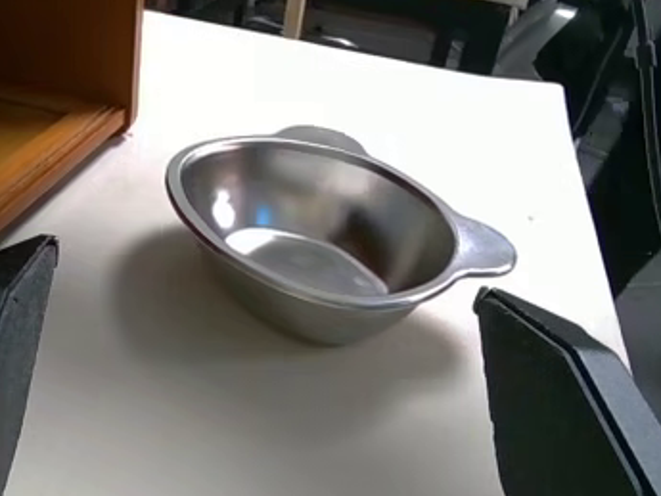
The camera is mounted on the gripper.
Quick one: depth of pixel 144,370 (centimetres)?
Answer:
27.8
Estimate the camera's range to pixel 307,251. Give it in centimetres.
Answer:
36.7
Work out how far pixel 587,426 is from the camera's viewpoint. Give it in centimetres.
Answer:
8.5
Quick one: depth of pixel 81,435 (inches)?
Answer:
9.7
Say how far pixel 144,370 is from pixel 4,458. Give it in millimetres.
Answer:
202
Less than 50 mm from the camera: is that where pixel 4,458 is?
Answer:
No
